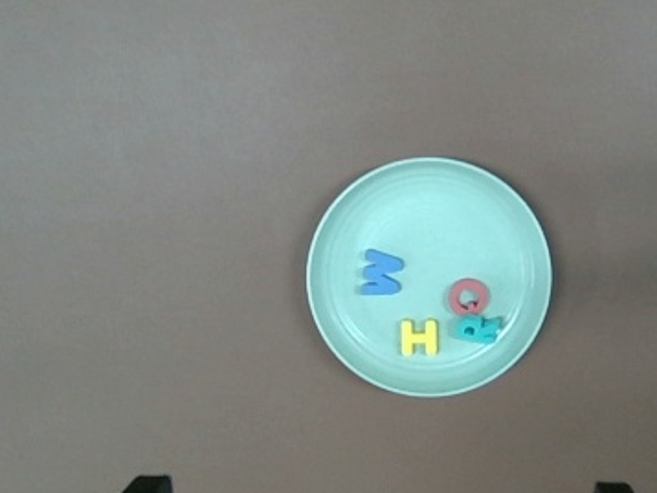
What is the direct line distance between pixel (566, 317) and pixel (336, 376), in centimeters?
20.5 cm.
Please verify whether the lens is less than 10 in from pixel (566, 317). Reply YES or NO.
NO.
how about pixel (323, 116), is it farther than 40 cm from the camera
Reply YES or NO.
YES.
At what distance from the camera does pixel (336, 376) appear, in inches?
24.5 in.
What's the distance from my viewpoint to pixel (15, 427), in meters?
0.662 m.
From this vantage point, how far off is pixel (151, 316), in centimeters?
63.2 cm.
